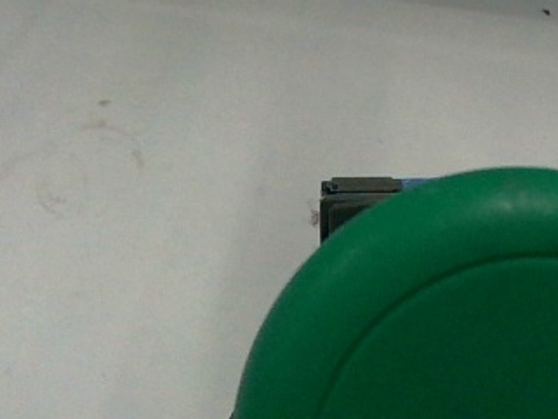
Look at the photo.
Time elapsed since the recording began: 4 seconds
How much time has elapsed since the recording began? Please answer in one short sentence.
The elapsed time since the recording began is 4 seconds.

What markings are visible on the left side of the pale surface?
Faint brownish smudges

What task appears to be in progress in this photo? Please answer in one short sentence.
The photo does not clearly show which task is in progress.

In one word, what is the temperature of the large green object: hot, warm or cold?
It is not possible to tell the temperature of the green object from this photo.

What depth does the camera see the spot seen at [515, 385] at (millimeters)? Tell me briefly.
Close to 66mm.

